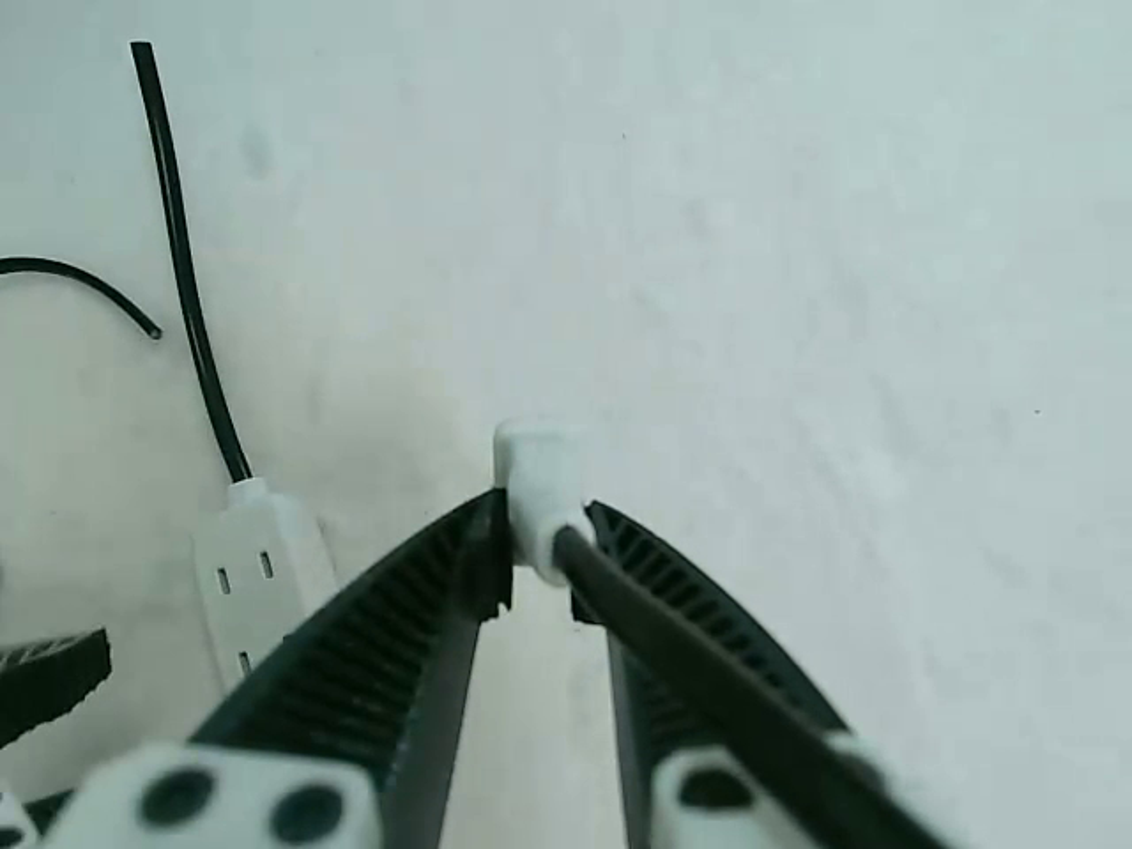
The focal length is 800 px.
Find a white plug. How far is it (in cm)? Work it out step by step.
Pixel: (536, 471)
Opposite edges: (508, 509), (583, 495)
Apparent size = √((583 − 508)² + (509 − 495)²) = 76 px
Actual size ≈ 1.3 cm
Distance = focal length × actual size ÷ apparent size = 800 × 1.3 ÷ 76 = 13.7 cm
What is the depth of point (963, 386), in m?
0.20
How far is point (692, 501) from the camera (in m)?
0.21
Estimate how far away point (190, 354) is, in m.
0.24
